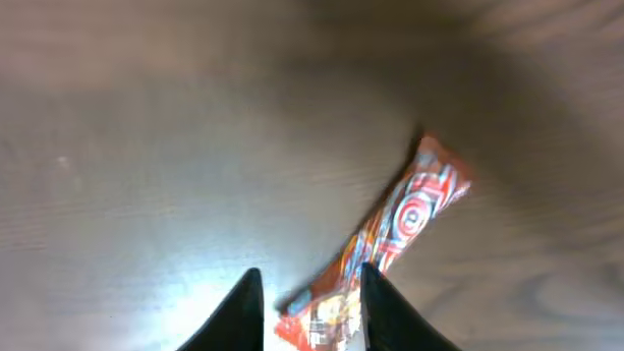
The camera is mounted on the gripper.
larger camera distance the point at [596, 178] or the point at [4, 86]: The point at [596, 178]
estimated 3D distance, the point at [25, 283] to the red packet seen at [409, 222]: 0.272 m
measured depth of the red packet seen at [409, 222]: 0.248 m
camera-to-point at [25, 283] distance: 0.218 m
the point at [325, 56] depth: 0.241 m
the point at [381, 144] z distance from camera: 0.248 m
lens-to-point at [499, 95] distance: 0.260 m
